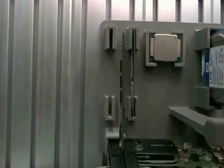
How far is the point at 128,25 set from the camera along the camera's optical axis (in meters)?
0.365

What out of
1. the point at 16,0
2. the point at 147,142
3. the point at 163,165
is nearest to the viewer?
the point at 163,165

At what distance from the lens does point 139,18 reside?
1.217 feet

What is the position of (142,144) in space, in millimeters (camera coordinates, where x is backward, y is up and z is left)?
(-329, -86, -44)

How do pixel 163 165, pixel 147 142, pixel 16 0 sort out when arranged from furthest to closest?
pixel 16 0
pixel 147 142
pixel 163 165

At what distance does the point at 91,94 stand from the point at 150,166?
142 mm

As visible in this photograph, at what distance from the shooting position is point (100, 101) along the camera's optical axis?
1.208ft

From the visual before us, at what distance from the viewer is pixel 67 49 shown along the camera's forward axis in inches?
14.43

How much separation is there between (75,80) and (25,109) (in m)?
0.093

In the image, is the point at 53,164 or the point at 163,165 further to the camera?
the point at 53,164

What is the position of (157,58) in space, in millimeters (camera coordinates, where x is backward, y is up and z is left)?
(-354, 41, -73)

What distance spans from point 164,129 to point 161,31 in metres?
0.163

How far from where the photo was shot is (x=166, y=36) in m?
0.354

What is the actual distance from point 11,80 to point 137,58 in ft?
0.687

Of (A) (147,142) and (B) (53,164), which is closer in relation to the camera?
(A) (147,142)

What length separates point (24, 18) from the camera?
1.180ft

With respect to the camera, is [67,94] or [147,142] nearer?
[147,142]

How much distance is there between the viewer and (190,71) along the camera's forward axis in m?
0.373

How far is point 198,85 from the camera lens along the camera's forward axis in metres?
0.375

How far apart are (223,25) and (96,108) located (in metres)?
0.261

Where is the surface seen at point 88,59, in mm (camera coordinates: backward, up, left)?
(-367, 40, 39)

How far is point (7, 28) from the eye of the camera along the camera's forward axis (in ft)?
1.178

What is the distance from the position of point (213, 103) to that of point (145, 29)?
15.6 cm
